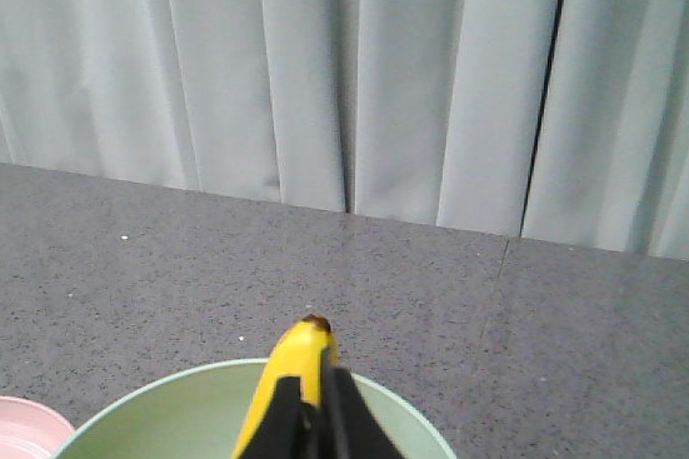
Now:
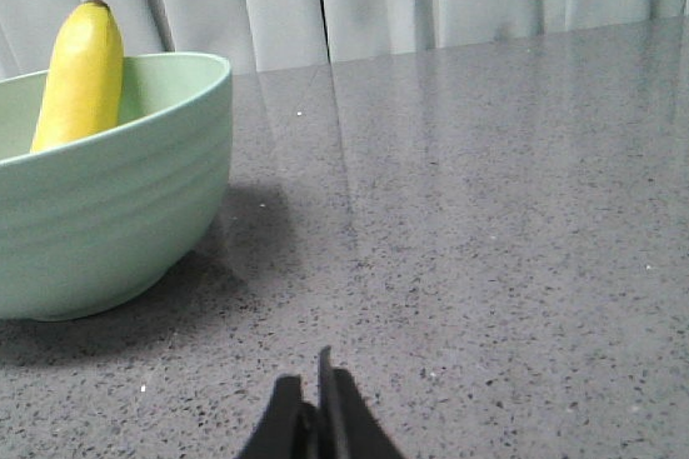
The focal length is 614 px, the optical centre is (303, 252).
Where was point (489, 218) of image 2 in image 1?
out of view
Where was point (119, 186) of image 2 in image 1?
out of view
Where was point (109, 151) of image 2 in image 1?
out of view
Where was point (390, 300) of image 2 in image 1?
out of view
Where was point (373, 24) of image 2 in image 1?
[582, 211]
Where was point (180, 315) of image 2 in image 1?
out of view
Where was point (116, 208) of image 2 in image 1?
out of view
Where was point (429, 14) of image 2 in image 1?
[652, 216]
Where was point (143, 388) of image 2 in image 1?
out of view
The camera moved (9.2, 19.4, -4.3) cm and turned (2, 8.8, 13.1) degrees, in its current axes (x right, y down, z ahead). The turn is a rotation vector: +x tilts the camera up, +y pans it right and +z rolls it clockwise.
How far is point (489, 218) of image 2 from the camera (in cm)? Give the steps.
Same point in image 1: out of view, so can't triangulate
Estimated depth ≈ 33.0 cm
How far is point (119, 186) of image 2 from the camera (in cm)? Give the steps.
Same point in image 1: out of view, so can't triangulate
Estimated depth ≈ 24.1 cm
